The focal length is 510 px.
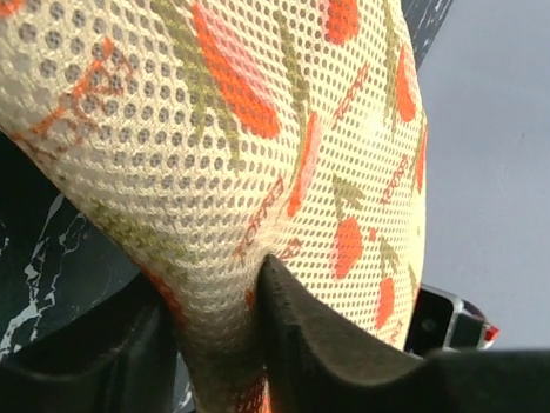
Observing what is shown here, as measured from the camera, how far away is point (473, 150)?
71.6 centimetres

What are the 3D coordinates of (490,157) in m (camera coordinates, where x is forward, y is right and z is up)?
(0.709, 0.287, 0.066)

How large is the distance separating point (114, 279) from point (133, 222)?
151mm

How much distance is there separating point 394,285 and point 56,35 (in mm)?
176

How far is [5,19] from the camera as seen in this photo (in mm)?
75

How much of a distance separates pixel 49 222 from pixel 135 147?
0.344ft

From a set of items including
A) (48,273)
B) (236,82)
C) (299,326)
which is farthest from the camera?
(48,273)

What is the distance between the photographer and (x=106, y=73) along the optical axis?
3.45 inches

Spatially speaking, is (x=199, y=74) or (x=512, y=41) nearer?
(x=199, y=74)

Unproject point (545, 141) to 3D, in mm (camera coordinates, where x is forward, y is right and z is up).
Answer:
(694, 351, 84)

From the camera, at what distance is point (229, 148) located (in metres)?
0.109

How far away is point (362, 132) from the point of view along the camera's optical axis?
0.181 meters

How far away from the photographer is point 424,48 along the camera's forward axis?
0.662 metres

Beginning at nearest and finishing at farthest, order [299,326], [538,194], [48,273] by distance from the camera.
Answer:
[299,326]
[48,273]
[538,194]

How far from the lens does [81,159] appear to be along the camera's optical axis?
0.090m

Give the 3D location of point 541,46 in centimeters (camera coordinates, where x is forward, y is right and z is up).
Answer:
(71.7, 35.8, 21.6)

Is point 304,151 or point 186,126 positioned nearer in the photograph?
point 186,126

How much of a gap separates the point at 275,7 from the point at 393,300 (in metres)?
0.138

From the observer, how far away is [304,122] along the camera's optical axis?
146 mm

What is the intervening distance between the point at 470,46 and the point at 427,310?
0.534 m

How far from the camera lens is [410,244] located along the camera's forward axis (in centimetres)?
23.2

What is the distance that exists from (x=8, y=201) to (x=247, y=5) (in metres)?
0.100

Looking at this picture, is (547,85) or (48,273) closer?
(48,273)
